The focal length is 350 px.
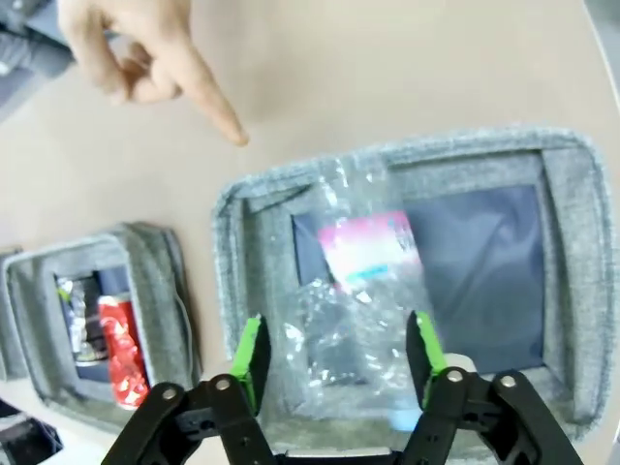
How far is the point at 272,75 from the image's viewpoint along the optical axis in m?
0.314

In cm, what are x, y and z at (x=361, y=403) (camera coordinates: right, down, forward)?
(4.8, 14.6, 29.4)

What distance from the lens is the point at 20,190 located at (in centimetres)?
46.1

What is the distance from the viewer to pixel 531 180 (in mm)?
244

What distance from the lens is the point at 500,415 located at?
84 mm

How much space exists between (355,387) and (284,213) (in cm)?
16.7

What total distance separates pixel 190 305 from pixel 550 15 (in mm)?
469

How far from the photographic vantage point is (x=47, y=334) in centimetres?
41.4

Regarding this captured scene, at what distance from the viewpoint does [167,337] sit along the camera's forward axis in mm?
313

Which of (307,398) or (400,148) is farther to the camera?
(307,398)

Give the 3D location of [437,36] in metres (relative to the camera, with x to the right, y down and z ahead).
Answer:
(0.115, -0.183, 0.267)

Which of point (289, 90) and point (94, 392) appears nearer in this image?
point (289, 90)

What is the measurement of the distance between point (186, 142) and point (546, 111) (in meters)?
0.348

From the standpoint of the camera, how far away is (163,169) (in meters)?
0.357

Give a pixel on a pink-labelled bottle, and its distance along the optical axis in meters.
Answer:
(371, 248), 0.242 meters

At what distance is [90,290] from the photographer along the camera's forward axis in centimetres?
37.1

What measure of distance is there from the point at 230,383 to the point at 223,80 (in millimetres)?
312
